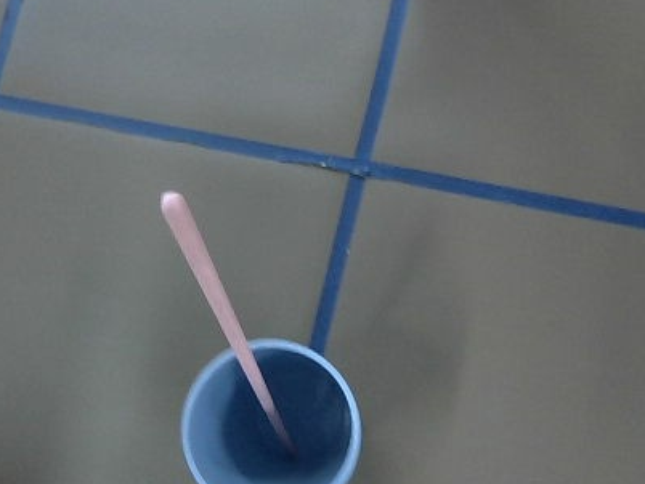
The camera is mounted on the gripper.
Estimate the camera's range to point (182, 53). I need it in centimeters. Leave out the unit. 46.8
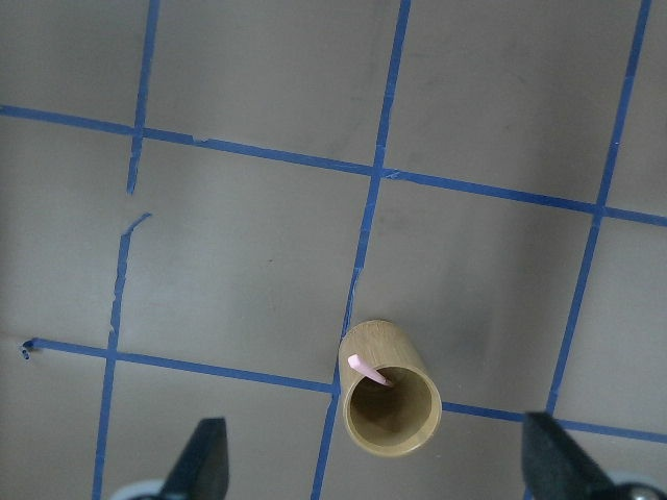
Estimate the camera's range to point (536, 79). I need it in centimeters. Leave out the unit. 48.7
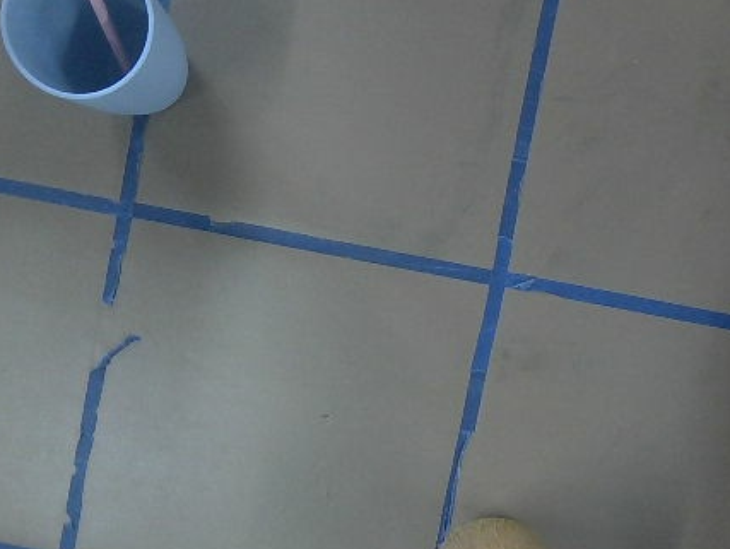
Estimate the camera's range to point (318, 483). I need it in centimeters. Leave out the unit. 52.2
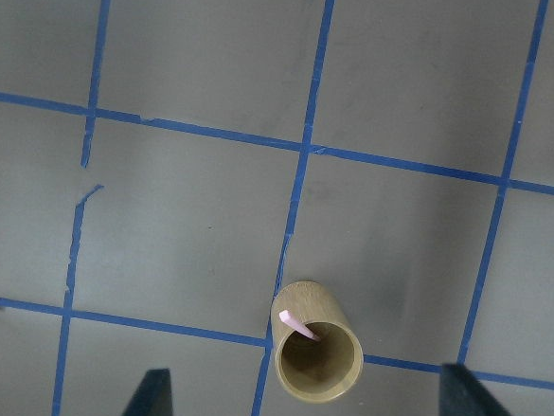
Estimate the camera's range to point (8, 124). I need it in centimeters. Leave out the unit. 49.5
